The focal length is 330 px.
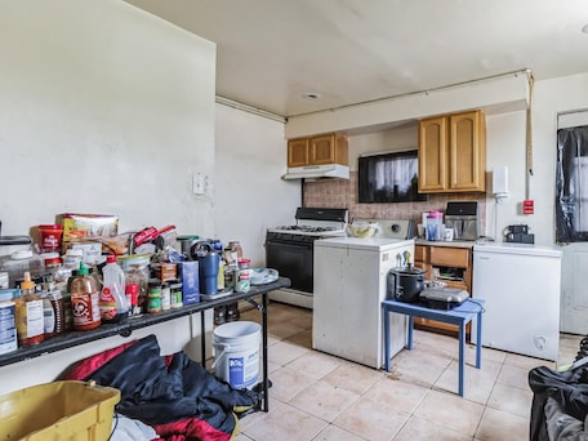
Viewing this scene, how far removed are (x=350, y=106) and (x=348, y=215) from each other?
145cm

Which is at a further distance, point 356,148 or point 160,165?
point 356,148

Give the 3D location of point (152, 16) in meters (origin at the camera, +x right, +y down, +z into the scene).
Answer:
(-0.91, -1.37, 2.25)

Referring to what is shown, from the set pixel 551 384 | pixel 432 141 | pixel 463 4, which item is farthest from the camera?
pixel 432 141

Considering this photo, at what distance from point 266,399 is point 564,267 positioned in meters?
3.00

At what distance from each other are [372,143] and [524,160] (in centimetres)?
182

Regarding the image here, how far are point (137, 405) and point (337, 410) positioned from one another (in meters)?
1.09

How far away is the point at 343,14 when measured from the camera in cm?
204

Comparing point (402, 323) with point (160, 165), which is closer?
point (160, 165)

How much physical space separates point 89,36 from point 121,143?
2.02ft

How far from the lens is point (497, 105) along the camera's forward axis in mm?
2868

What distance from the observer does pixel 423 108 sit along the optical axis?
10.9ft

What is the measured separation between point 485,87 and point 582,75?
0.89 meters

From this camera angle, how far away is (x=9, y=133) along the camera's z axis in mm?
1798

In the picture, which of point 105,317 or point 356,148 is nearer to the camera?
point 105,317

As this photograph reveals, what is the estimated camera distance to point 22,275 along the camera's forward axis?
65.4 inches

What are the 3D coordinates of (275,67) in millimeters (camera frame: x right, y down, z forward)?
(-145, -1400, 2942)

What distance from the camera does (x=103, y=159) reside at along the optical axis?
6.84 ft

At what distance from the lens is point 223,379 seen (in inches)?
85.6

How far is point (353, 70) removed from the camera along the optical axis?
9.51 ft

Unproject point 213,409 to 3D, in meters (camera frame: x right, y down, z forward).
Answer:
(-0.40, 1.00, 1.90)

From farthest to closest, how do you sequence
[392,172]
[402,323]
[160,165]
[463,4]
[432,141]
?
[392,172] > [432,141] > [402,323] > [160,165] > [463,4]

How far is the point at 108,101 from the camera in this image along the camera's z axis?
208 cm
